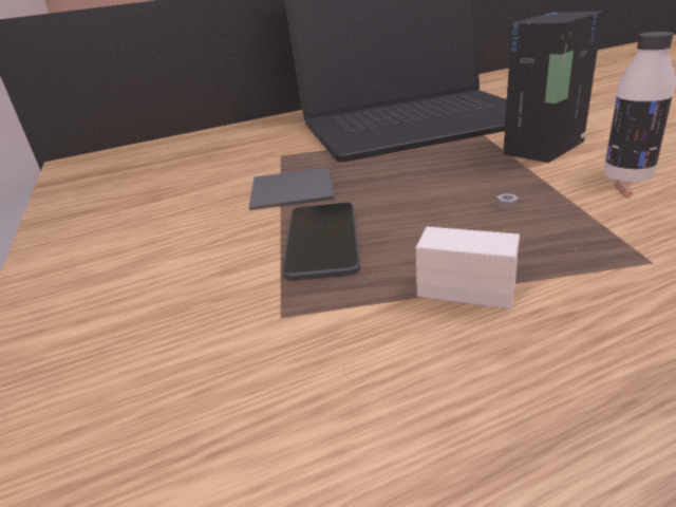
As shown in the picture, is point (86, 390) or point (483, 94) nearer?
point (86, 390)

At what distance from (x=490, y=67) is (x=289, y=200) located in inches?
31.11

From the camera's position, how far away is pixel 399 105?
0.919m

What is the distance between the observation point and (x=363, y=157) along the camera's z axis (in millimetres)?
713

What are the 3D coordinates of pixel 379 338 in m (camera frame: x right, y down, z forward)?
(0.031, 0.063, 0.362)

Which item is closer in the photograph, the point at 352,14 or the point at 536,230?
the point at 536,230

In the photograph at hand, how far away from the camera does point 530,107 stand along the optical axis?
61.1cm

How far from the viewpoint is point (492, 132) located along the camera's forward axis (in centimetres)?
74.8

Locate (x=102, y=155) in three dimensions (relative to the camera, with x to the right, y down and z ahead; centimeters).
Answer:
(-42.0, -17.4, 87.3)

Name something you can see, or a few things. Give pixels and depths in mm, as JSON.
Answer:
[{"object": "bottle", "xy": [641, 111], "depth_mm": 514}, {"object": "tile", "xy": [290, 188], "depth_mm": 627}, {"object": "box", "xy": [550, 83], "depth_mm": 581}]

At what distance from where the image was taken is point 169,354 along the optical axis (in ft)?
1.219

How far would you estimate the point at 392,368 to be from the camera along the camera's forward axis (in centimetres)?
33.4

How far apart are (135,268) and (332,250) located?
0.662ft

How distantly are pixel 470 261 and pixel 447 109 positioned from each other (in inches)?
21.98

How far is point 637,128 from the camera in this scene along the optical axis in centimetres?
52.3

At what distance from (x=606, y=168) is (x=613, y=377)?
0.346 m

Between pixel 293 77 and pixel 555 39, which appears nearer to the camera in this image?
pixel 555 39

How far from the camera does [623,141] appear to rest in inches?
21.15
